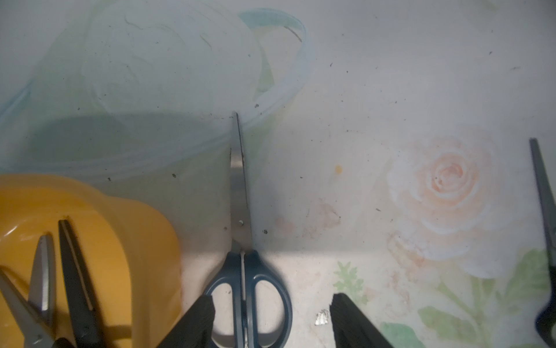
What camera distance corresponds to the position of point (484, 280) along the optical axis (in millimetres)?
147

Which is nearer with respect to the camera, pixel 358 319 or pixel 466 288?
pixel 358 319

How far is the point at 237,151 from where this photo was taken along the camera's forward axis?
151mm

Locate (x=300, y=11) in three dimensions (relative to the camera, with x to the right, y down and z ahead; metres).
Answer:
(0.023, -0.131, 0.158)

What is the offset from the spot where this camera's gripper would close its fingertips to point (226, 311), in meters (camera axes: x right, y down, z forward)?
(-0.034, 0.036, 0.048)

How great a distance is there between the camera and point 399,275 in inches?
5.78

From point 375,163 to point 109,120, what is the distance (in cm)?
20.9

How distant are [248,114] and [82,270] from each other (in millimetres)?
160

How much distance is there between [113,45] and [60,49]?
0.042m

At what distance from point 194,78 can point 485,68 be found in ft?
0.764

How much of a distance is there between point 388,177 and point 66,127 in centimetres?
25.3

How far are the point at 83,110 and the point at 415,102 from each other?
26.1cm

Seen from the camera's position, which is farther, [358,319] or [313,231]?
[313,231]

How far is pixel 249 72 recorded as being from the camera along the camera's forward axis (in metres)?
0.155

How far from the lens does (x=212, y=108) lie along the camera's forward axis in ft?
0.501

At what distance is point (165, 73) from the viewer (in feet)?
0.506

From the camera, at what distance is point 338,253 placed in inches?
5.79

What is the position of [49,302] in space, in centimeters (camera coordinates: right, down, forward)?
(-15.9, 7.8, 13.8)

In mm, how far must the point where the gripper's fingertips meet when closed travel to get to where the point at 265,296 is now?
56

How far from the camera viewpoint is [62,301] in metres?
0.140

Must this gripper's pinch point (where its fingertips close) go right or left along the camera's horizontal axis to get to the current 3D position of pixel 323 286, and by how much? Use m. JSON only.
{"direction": "right", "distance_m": 0.038}

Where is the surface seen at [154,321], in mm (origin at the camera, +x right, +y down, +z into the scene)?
(-58, 63, 95)

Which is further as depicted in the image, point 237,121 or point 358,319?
point 237,121

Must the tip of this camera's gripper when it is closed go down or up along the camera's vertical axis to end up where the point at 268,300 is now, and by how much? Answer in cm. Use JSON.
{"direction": "down", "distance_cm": 2.9}

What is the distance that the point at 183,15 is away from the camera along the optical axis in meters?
0.157
